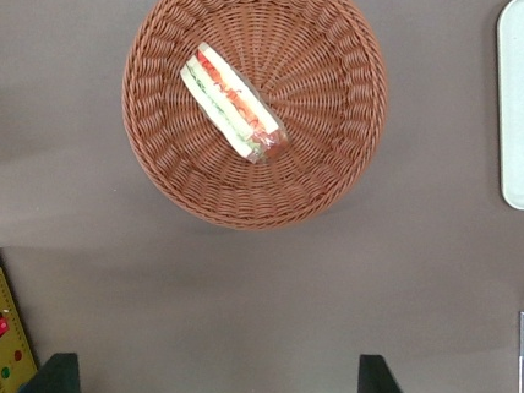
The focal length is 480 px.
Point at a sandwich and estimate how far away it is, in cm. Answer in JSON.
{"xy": [230, 101], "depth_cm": 48.6}
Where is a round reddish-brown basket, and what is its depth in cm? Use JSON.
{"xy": [316, 153], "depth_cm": 58.4}
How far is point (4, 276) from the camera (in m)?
0.623
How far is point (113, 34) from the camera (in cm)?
55.1
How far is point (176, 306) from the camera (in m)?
0.661
